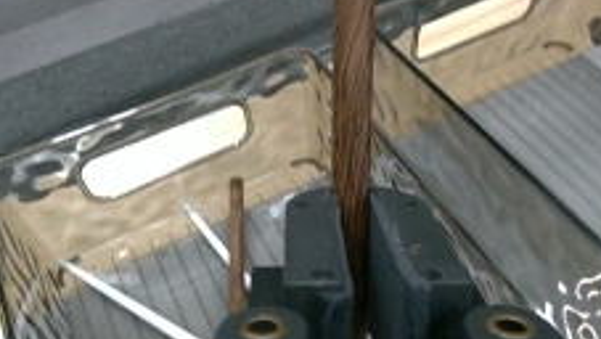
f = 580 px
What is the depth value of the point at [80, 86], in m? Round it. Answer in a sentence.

Along the camera's viewing axis, the point at [80, 86] is 1.40 m out.

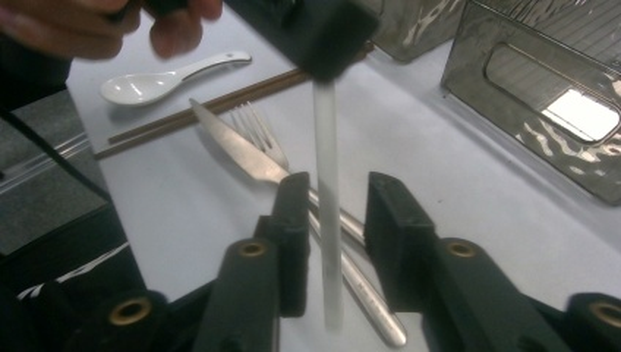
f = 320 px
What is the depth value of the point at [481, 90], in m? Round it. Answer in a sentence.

Along the camera's viewing axis, the point at [481, 90] is 0.23 m out.

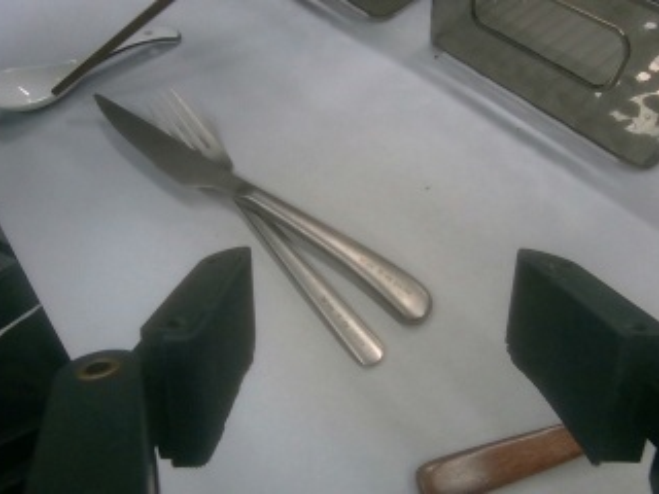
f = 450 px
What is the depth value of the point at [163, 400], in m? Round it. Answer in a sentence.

Along the camera's viewing axis, the point at [163, 400] is 0.07 m out.

